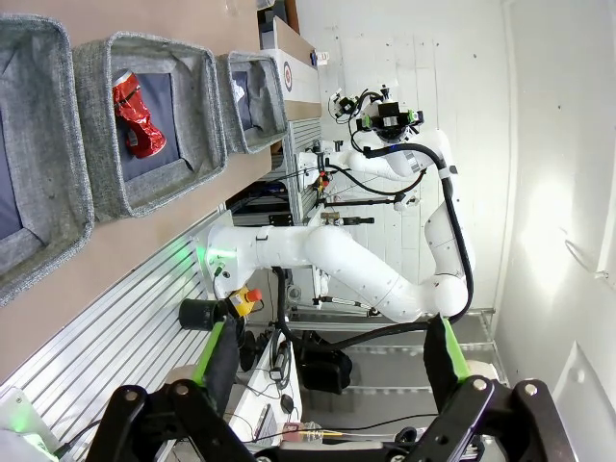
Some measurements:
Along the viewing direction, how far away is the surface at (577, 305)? 197.9 centimetres.
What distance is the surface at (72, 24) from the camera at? 30.1 centimetres.
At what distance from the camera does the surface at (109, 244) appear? 41.5 centimetres.
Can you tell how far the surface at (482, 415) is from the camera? 8.8 centimetres.
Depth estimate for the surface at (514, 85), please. 288.1 centimetres.
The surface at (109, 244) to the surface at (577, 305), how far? 275.3 centimetres.
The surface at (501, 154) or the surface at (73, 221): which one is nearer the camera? The surface at (73, 221).
